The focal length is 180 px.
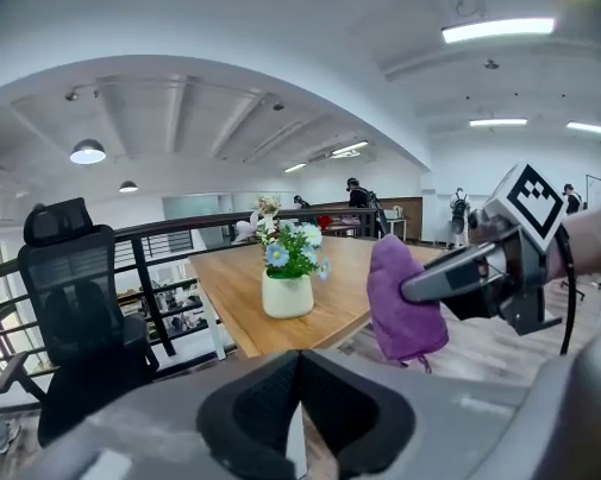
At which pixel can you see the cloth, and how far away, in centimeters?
[406,300], 17.6 centimeters

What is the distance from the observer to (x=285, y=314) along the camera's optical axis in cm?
31.2

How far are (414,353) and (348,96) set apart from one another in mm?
2563

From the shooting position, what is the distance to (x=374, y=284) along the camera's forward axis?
20.7cm

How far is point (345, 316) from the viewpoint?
0.316 m

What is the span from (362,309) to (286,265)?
182mm

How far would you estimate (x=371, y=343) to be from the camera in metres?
1.157

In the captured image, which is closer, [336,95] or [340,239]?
[340,239]

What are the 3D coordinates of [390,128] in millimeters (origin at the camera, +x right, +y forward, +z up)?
(1465, 2550, 1829)

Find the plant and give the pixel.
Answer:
(289, 269)

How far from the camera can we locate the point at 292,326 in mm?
292

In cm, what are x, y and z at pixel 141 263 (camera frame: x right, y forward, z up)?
(-95.3, 84.8, -12.0)

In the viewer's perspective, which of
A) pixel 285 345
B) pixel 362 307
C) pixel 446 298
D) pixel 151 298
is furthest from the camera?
pixel 151 298

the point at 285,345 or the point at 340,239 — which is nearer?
the point at 285,345

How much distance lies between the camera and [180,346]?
1.027m

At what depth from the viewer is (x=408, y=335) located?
0.549ft

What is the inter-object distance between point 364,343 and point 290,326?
1178 millimetres

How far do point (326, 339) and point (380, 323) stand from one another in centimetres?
10.0

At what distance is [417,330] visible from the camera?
0.538 feet
